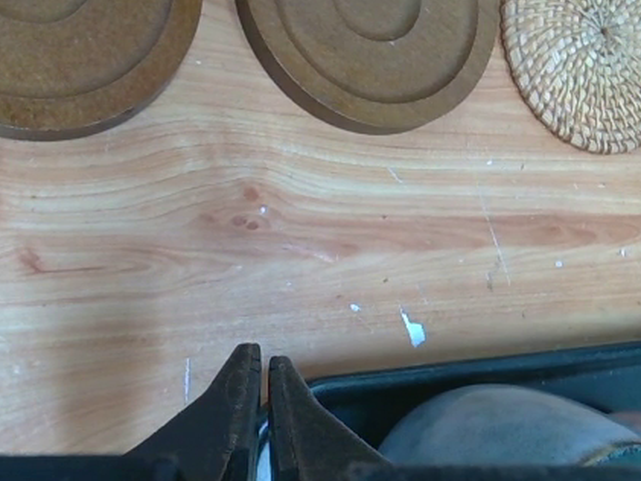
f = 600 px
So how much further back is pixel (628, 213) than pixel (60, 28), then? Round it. about 4in
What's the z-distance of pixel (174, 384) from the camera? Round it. about 8in
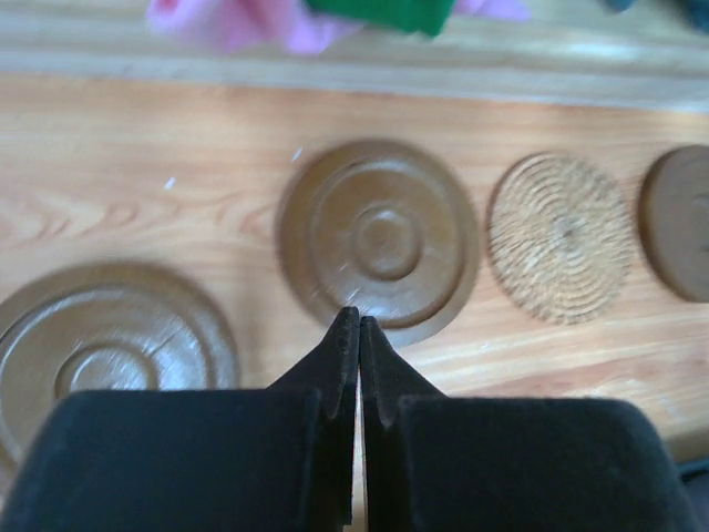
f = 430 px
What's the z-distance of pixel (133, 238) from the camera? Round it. about 8in
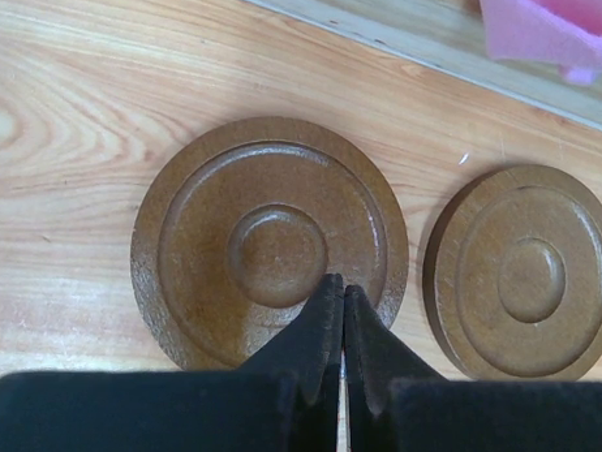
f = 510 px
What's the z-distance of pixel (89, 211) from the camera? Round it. about 8in
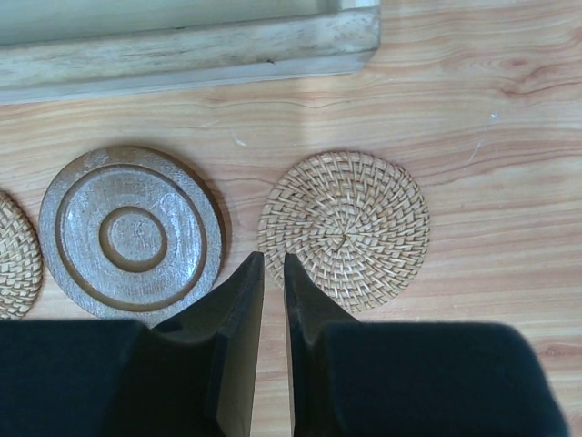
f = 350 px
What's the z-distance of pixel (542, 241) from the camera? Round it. about 8in
